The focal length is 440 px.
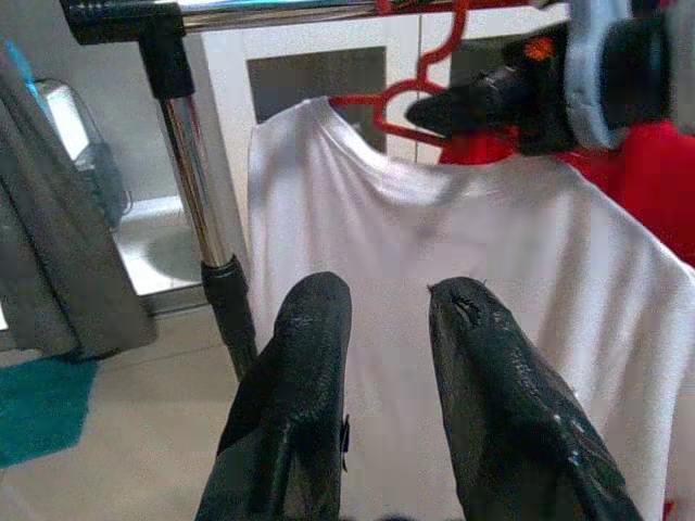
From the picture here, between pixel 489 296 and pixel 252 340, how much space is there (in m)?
0.30

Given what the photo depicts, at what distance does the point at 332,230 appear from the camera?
367 mm

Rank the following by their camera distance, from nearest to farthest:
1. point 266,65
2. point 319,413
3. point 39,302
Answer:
1. point 319,413
2. point 266,65
3. point 39,302

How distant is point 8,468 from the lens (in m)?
0.94

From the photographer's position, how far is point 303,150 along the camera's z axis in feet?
1.16

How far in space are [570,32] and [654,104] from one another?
48 mm

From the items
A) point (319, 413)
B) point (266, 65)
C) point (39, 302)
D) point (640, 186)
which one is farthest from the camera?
point (39, 302)

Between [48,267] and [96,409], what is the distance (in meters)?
0.35

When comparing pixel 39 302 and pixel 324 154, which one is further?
pixel 39 302

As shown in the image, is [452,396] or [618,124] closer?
[452,396]

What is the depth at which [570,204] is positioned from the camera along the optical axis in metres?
0.27

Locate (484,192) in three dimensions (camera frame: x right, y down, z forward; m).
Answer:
(0.092, -0.047, 0.305)

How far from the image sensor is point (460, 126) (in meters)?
0.24

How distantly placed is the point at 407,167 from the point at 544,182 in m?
0.10

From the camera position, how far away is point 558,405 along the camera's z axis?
0.197ft

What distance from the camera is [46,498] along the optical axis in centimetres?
88.3

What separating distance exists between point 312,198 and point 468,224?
128 millimetres

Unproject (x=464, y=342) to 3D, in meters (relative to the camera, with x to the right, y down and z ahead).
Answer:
(0.019, 0.014, 0.073)

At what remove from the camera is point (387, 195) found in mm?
339

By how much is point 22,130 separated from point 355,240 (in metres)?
0.84

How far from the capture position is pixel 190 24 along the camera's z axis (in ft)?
0.76

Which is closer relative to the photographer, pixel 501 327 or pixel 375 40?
pixel 501 327

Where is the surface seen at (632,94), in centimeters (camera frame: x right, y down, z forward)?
(12.0, -7.1, 18.7)
